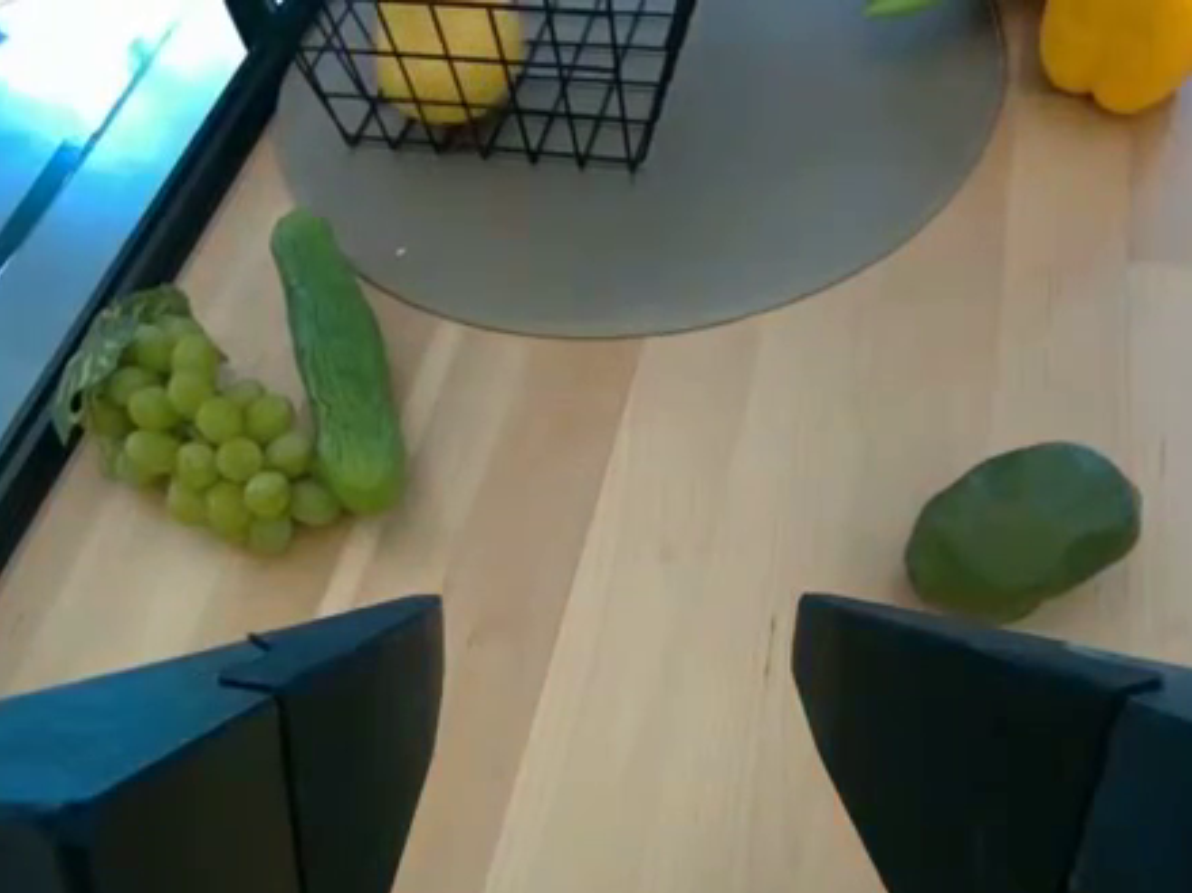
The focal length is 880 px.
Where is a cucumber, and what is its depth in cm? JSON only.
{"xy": [338, 400], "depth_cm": 35.3}
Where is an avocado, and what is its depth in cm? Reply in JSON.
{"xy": [1022, 530], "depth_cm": 28.4}
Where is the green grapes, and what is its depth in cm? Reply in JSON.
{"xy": [196, 457], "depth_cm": 34.1}
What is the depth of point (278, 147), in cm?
49.9
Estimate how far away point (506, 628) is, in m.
0.331
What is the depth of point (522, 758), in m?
0.305
